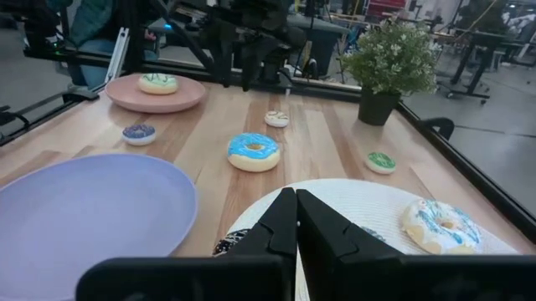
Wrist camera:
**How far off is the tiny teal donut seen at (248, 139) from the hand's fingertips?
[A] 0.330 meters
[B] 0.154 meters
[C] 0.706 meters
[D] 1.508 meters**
A

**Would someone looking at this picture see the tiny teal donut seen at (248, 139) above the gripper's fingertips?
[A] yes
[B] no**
A

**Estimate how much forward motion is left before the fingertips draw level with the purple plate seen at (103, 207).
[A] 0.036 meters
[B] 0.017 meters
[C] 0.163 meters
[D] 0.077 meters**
C

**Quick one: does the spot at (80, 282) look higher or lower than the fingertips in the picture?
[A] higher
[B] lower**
B

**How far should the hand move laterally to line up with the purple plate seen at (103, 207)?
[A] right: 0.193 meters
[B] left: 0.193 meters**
B

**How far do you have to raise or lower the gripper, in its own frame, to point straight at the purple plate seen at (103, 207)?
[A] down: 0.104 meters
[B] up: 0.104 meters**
A

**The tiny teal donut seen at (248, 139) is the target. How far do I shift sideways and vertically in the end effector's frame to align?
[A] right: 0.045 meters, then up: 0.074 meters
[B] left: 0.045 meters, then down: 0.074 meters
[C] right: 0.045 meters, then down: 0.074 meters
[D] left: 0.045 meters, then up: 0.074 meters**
B

